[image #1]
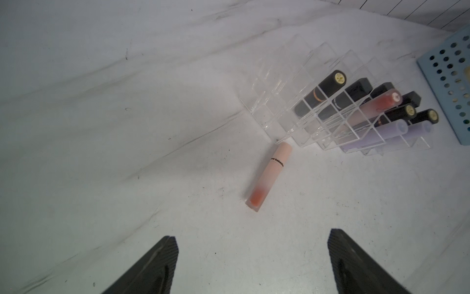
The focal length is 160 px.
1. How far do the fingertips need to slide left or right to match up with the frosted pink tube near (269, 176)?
That's 3.4cm to the right.
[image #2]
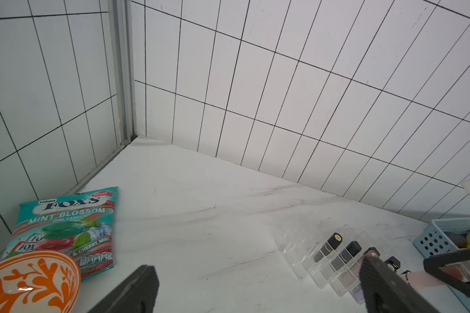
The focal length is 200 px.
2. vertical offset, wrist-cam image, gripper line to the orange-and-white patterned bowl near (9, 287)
Nudge it 15.6cm down.
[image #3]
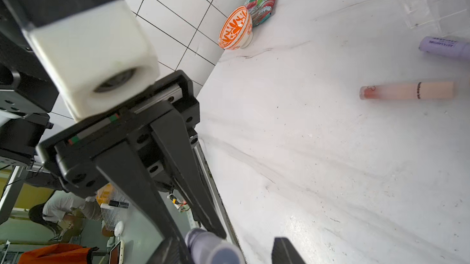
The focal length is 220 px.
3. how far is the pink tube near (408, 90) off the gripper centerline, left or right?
Roughly 22.0cm to the right for the pink tube near (408, 90).
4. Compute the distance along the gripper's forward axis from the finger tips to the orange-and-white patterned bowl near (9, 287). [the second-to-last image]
Around 9.2cm forward.
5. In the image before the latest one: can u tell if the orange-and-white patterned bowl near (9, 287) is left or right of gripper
Left, judging by the image.
